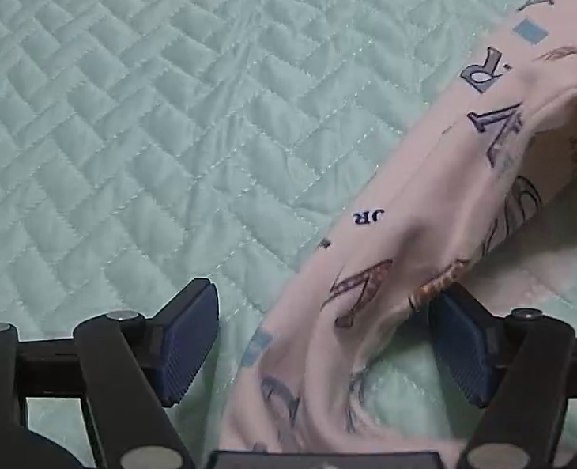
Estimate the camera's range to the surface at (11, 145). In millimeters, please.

235 millimeters

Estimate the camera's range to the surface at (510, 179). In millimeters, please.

133 millimeters

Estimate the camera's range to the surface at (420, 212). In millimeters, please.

132 millimeters

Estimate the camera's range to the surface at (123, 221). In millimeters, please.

201 millimeters

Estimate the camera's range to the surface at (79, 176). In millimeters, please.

217 millimeters

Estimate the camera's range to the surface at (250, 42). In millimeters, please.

235 millimeters

